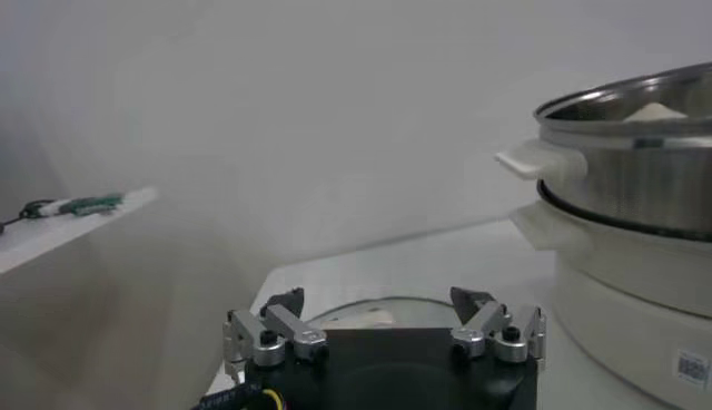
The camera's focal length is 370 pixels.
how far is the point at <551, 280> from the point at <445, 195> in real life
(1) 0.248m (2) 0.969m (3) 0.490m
1

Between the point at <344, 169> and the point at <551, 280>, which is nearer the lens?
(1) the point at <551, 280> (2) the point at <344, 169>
1

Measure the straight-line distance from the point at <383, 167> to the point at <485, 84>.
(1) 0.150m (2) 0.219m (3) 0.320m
2

